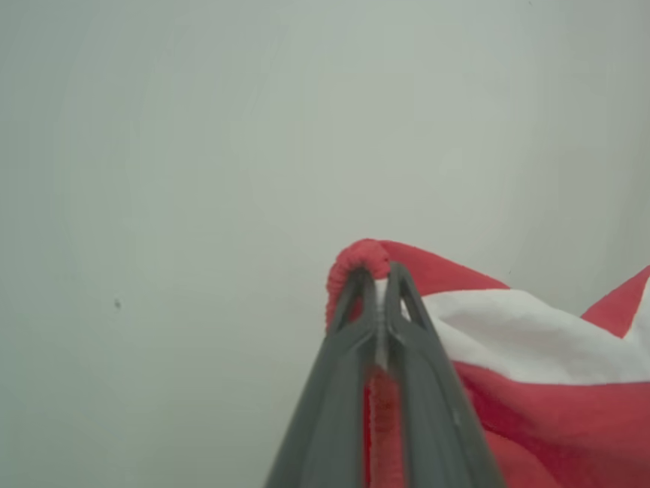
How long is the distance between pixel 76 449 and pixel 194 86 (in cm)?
35.3

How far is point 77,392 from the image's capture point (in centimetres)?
34.2

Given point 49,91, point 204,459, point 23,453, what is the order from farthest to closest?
point 204,459, point 23,453, point 49,91

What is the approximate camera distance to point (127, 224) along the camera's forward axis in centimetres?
33.5

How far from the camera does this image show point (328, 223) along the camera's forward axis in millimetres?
426

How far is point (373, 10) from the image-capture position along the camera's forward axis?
0.411 meters

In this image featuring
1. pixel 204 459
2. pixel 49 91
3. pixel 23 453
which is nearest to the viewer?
pixel 49 91

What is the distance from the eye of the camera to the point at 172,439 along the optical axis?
0.392m

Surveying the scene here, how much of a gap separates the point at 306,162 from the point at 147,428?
320 millimetres

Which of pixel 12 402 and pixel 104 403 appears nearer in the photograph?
pixel 12 402

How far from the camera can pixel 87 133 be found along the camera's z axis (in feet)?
0.999

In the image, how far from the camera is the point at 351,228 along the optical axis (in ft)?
1.453

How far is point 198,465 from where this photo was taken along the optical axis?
41.2 cm

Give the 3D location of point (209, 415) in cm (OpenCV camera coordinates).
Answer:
(-12.7, 19.0, 40.6)

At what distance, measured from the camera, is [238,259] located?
38.7 centimetres

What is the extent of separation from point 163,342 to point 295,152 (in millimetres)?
232

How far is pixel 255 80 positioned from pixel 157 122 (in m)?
0.097

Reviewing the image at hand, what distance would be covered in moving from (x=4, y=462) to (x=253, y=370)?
0.229 m

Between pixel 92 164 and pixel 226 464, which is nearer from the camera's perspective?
pixel 92 164

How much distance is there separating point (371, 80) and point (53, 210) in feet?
1.102

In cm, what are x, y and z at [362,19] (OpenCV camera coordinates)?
(4.2, -24.8, 40.7)

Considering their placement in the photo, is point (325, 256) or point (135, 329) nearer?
point (135, 329)

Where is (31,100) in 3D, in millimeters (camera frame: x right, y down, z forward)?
(-219, -108, 292)
